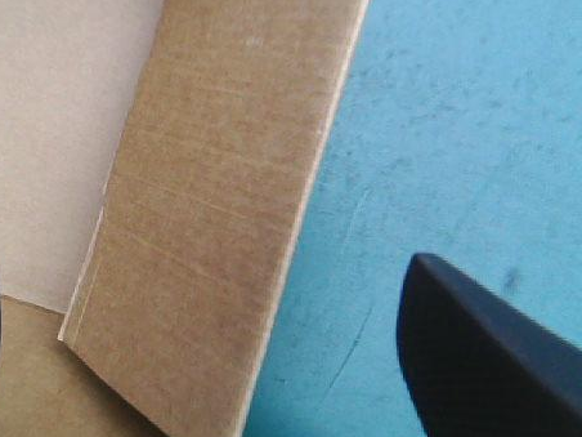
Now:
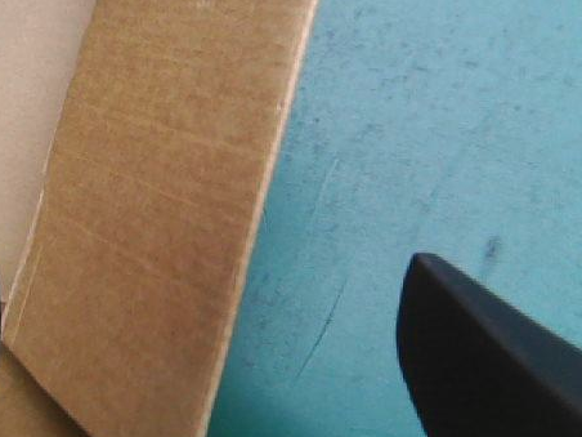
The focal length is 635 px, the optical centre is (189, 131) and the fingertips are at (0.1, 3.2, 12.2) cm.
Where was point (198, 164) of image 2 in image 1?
[246, 181]
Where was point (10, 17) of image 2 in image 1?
[71, 51]
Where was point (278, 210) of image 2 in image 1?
[312, 235]
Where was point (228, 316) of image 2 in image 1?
[270, 309]
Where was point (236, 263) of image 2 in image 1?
[278, 264]
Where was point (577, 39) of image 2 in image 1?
out of view
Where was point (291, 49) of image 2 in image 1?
[332, 81]
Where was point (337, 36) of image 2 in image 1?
[370, 76]
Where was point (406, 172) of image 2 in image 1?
[431, 204]
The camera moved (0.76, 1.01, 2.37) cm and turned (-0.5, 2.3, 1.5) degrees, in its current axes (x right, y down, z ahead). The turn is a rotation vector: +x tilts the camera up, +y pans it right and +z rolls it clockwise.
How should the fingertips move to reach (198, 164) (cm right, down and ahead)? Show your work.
In image 1: (246, 181)
Lens distortion: small
Without the rotation = (246, 181) rotated by (0.5, -2.3, -1.5) degrees = (222, 174)
Parallax in x = 222 - 198 = 24 px
Pixels from centre = 222 - 189 = 33 px
Depth = (focal length * move right - pixels from centre * move ahead) / parallax = (635 * 0.76 - 33 * 2.37) / 24 = (482.6 - 78.21) / 24 = 404.39 / 24 = 16.8 cm
Right of the camera = (x - centre x) * depth / focal length = (198 - 189) * 16.8 / 635 = 0.2 cm
Down from the camera = (y - centre y) * depth / focal length = (164 - 131) * 16.8 / 635 = 0.9 cm
From the fingertips = (right, down, depth) - fingertips = (0.2, 0.9, 16.8) - (0.1, 3.2, 12.2) = (0.1, -2.3, 4.6) cm
Between the fingers? no
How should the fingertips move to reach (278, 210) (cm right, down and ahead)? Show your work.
In image 1: (312, 235)
Lens distortion: small, but the point shifts too little to triangulate reliably
Depth ~ 26.6 cm
Right of the camera = (x - centre x) * depth / focal length = (278 - 189) * 26.6 / 635 = 3.7 cm
Down from the camera = (y - centre y) * depth / focal length = (210 - 131) * 26.6 / 635 = 3.3 cm
From the fingertips = (right, down, depth) - fingertips = (3.7, 3.3, 26.6) - (0.1, 3.2, 12.2) = (3.6, 0.1, 14.4) cm
Between the fingers? no
